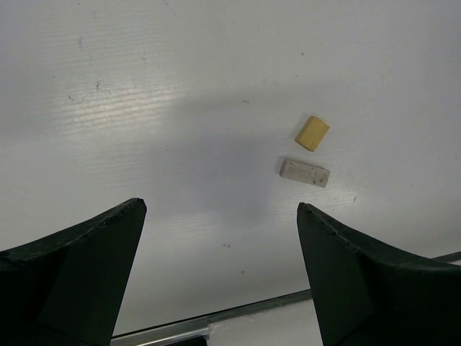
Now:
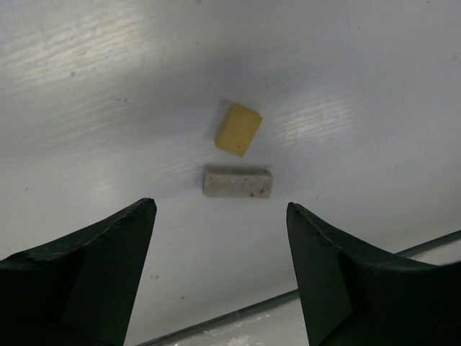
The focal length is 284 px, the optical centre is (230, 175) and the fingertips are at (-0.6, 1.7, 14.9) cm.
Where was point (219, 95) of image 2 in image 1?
[302, 110]
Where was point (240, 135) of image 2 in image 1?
[314, 136]
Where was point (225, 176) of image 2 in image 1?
[299, 164]
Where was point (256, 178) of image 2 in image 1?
[319, 169]
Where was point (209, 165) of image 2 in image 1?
[287, 156]
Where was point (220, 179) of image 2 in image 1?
[296, 165]
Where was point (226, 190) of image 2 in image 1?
[298, 175]
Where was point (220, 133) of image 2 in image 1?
[300, 133]
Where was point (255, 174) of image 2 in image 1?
[318, 167]
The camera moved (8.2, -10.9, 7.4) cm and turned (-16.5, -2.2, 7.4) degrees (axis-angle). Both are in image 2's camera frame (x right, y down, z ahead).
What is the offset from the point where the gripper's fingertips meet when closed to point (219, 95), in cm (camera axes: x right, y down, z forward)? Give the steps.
In image 1: (302, 110)
Lens distortion: small
Corrected for the turn = (302, 110) rotated by (16.5, 2.2, -7.4) degrees = (308, 3)
Disparity in y = 3 - 95 = -92 px
Pixels from centre = 3 - 175 = -172 px
Depth = (focal length × move down - pixels from centre × move ahead) / disparity = (284 × (-10.9) - (-172) × 7.4) / (-92) = (-3095.6 - (-1272.8)) / (-92) = -1822.8 / (-92) = 19.8 cm
Right of the camera = (x - centre x) × depth / focal length = (219 - 230) × 19.8 / 284 = -0.8 cm
Down from the camera = (y - centre y) × depth / focal length = (95 - 175) × 19.8 / 284 = -5.6 cm
Offset = (right, down, depth) - fingertips = (-0.8, -5.6, 19.8) - (-0.6, 1.7, 14.9) = (-0.2, -7.3, 4.9) cm
Would closing now pinch that exact spot? no
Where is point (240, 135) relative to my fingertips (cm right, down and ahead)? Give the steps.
In image 1: (314, 136)
Lens distortion: small
Corrected for the turn = (314, 136) rotated by (16.5, 2.2, -7.4) degrees = (323, 33)
Disparity in y = 33 - 135 = -102 px
Pixels from centre = 33 - 175 = -142 px
Depth = (focal length × move down - pixels from centre × move ahead) / disparity = (284 × (-10.9) - (-142) × 7.4) / (-102) = (-3095.6 - (-1050.8)) / (-102) = -2044.8 / (-102) = 20.0 cm
Right of the camera = (x - centre x) × depth / focal length = (240 - 230) × 20.0 / 284 = 0.7 cm
Down from the camera = (y - centre y) × depth / focal length = (135 - 175) × 20.0 / 284 = -2.8 cm
Offset = (right, down, depth) - fingertips = (0.7, -2.8, 20.0) - (-0.6, 1.7, 14.9) = (1.3, -4.5, 5.1) cm
Would closing now pinch that exact spot? no
